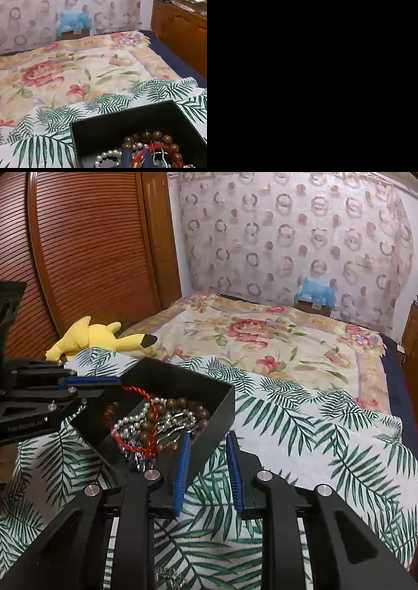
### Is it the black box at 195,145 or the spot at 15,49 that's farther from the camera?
That would be the spot at 15,49.

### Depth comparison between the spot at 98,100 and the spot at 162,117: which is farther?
Looks like the spot at 98,100.

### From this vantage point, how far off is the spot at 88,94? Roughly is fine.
About 748 mm.

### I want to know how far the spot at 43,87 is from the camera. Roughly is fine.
About 819 mm.

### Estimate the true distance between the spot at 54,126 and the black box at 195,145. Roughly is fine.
About 517 mm, straight-line.

